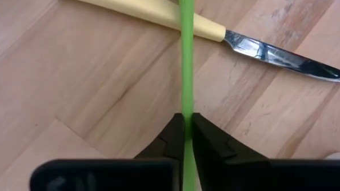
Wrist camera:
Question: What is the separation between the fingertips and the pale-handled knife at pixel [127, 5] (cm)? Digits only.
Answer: 7.0

